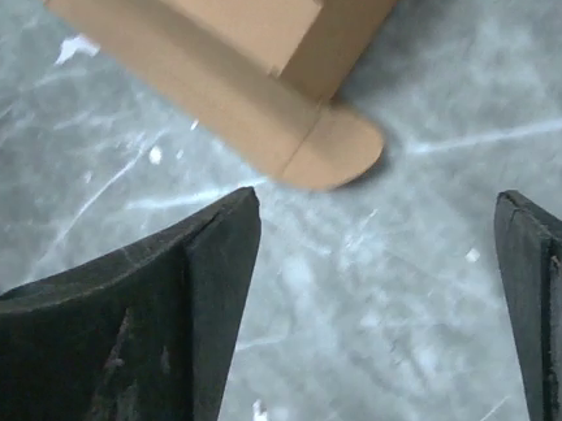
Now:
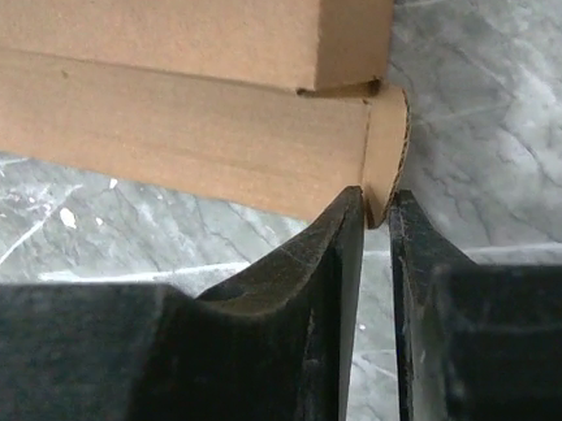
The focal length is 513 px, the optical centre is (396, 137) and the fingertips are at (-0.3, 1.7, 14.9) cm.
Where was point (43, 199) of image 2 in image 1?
[137, 144]
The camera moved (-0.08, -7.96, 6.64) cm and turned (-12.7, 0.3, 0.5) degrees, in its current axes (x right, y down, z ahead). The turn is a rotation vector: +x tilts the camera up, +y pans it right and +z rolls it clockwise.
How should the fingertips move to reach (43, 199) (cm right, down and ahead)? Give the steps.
In image 1: (137, 144)
Lens distortion: small
Without the rotation = (137, 144) rotated by (12.7, -0.3, -0.5) degrees = (128, 31)
Disparity in y = 31 - 199 = -168 px
Pixels from centre = 31 - 137 = -106 px
Depth = (focal length * move down - pixels from centre * move ahead) / disparity = (513 * (-7.96) - (-106) * 6.64) / (-168) = (-4083.48 - (-703.84)) / (-168) = -3379.64 / (-168) = 20.1 cm
Right of the camera ≈ -14.0 cm
Down from the camera ≈ 2.4 cm
Offset = (right, down, depth) - fingertips = (-14.0, 2.4, 20.1) - (-0.3, 1.7, 14.9) = (-13.7, 0.7, 5.2) cm
Is that point where the fingertips would close? no
